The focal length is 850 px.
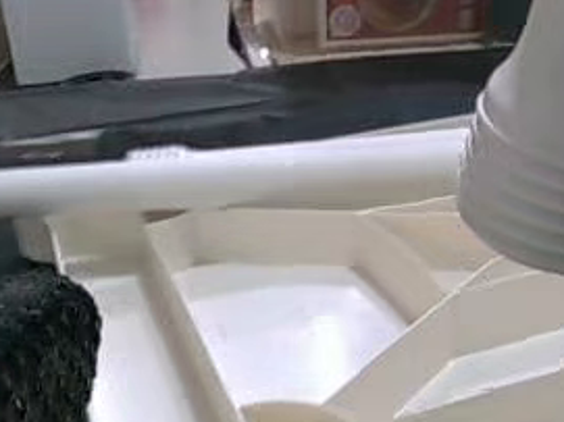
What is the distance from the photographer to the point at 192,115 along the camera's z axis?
719 mm

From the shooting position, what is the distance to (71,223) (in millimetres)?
439

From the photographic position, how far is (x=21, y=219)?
446 mm

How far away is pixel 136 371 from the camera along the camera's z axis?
33.6 centimetres

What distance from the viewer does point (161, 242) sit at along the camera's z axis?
0.43m

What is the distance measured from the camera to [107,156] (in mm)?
621

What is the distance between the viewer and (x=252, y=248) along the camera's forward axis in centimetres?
43.0

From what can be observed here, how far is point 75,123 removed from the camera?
72.7 centimetres
